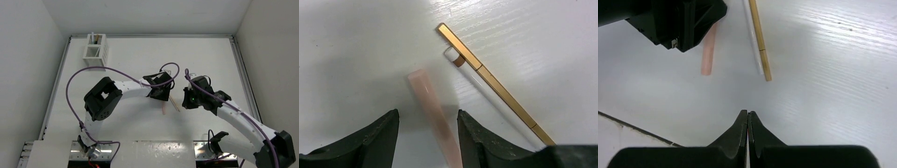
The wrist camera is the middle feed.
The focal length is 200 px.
Can you tell me the distance from the gripper's fingers to the salmon stick at (435, 119), in m? No need to be exact.
Answer:
0.01
Align with the thin gold stick at (491, 80): left or right?
Answer:
right
